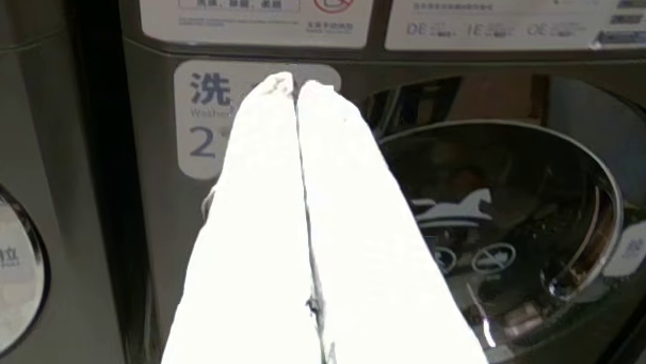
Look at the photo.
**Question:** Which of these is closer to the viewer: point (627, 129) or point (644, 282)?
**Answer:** point (627, 129)

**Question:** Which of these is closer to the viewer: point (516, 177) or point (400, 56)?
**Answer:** point (400, 56)

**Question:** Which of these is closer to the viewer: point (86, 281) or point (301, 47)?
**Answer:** point (301, 47)

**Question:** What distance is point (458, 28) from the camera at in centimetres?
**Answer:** 61.4

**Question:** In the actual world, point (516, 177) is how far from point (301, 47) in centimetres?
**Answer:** 31.1

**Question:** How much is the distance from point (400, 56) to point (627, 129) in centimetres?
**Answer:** 27.2

